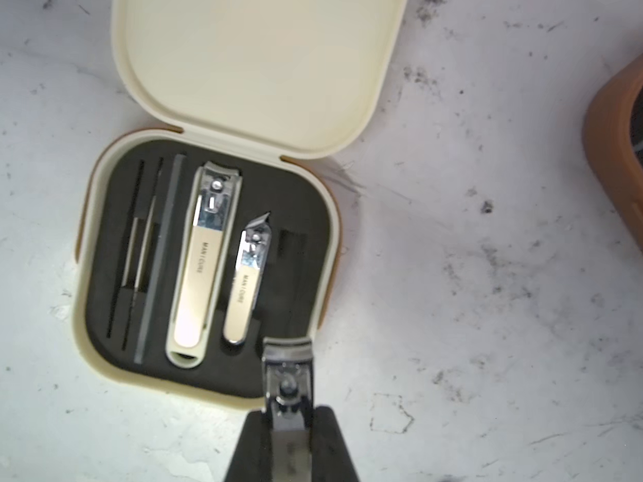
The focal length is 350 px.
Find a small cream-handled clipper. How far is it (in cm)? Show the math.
Pixel: (245, 283)
Opposite edges: (234, 343), (259, 217)
Apparent size = √((259 − 234)² + (343 − 217)²) = 128 px
Actual size ≈ 5.5 cm
Depth = focal length × actual size / apparent size = 350 × 5.5 / 128 = 15.0 cm
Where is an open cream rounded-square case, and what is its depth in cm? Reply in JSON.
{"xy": [258, 37], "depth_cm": 13.7}
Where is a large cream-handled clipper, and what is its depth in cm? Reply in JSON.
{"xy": [201, 261], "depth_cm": 14.9}
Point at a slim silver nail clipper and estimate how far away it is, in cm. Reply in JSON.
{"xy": [286, 374], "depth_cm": 8.8}
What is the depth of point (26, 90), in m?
0.159
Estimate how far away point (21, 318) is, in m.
0.168
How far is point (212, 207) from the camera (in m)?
0.146
